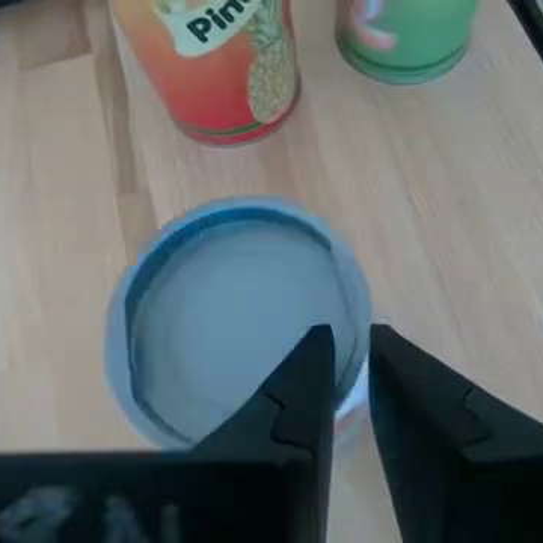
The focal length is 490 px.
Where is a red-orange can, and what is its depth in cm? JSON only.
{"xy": [207, 61], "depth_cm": 18.6}
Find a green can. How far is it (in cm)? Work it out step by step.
Location: (411, 30)
Edges: (337, 42), (468, 42)
Size in pixels = 468 - 337 = 131 px
Real size: about 6.2 cm
Depth = focal length * real size / size in pixels = 490 * 6.2 / 131 = 23.2 cm
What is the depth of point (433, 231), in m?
0.21
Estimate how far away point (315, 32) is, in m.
0.24
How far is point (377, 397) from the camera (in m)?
0.10
